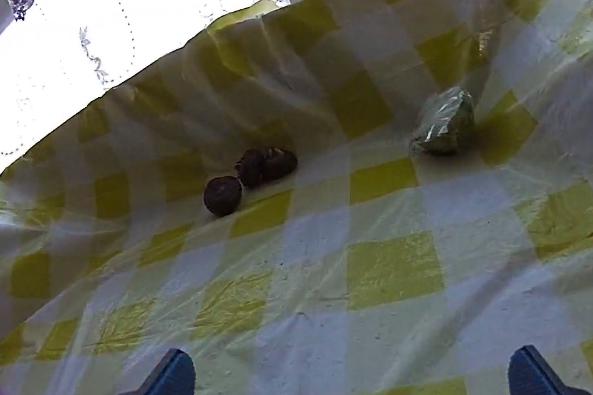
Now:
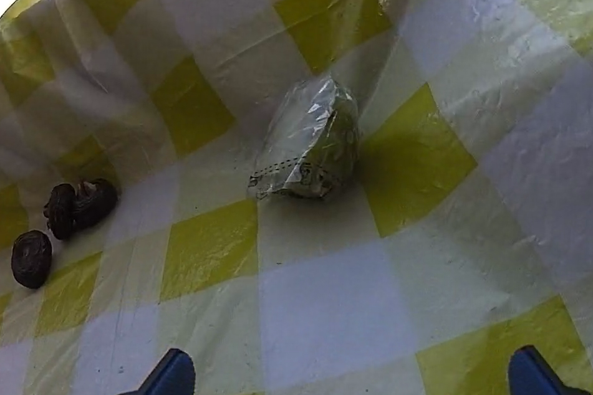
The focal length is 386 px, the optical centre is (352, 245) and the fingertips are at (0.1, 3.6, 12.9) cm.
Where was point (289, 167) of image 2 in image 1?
[439, 127]
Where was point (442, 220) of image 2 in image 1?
[522, 155]
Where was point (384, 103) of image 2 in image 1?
[487, 102]
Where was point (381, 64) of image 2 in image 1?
[484, 82]
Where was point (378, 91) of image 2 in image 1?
[483, 96]
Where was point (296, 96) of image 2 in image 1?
[436, 99]
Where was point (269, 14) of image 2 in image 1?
[413, 51]
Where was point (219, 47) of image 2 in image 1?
[382, 68]
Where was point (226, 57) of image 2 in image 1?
[387, 75]
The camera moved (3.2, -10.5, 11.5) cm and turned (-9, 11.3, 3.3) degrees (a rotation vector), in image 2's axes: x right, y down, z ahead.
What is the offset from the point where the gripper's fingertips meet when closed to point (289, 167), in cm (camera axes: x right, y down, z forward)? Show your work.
In image 1: (439, 127)
Lens distortion: too large to triangulate
Depth ≈ 16.1 cm
Right of the camera = (x − centre x) × depth ÷ focal length = (289 − 352) × 16.1 ÷ 386 = -2.6 cm
Down from the camera = (y − centre y) × depth ÷ focal length = (167 − 245) × 16.1 ÷ 386 = -3.3 cm
From the fingertips = (right, down, depth) − fingertips = (-2.6, -3.3, 16.1) − (0.1, 3.6, 12.9) = (-2.7, -6.9, 3.2) cm
Between the fingers? no
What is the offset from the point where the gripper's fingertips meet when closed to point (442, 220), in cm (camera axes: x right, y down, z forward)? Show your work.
In image 1: (522, 155)
Lens distortion: too large to triangulate
Depth ≈ 15.4 cm
Right of the camera = (x − centre x) × depth ÷ focal length = (442 − 352) × 15.4 ÷ 386 = 3.6 cm
Down from the camera = (y − centre y) × depth ÷ focal length = (220 − 245) × 15.4 ÷ 386 = -1.0 cm
From the fingertips = (right, down, depth) − fingertips = (3.6, -1.0, 15.4) − (0.1, 3.6, 12.9) = (3.5, -4.6, 2.5) cm
Between the fingers? no
